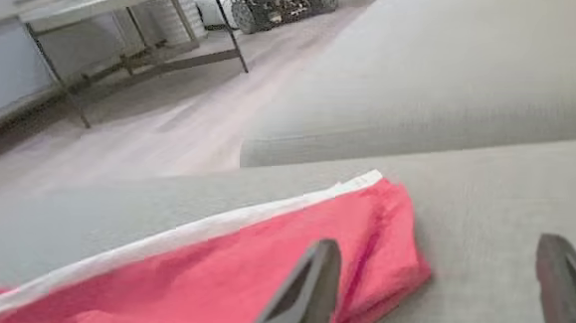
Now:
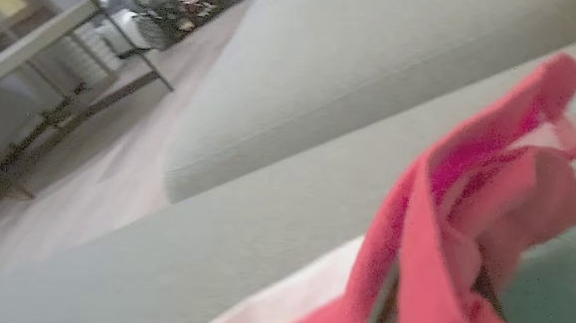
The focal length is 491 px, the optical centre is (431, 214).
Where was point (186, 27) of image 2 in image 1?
[275, 20]
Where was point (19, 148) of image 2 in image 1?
[89, 80]
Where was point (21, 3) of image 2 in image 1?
out of view
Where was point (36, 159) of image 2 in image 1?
[102, 95]
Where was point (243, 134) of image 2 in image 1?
[325, 127]
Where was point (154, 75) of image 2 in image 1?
[235, 53]
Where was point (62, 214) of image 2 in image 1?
[112, 150]
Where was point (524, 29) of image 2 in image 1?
out of view
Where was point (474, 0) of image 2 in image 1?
[558, 74]
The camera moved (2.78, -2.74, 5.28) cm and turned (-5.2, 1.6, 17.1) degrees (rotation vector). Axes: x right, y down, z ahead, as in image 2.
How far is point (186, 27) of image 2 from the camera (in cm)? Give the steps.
Match in image 1: (275, 20)
Lens distortion: small
With the camera's turn undone = (275, 20) rotated by (5.2, -1.6, -17.1) degrees = (194, 25)
Shift in x = 194 - 186 = 8 px, too small to triangulate
Estimated depth: about 295.6 cm
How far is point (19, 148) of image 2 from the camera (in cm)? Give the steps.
Match in image 1: (89, 80)
Lens distortion: too large to triangulate
Estimated depth: about 232.7 cm
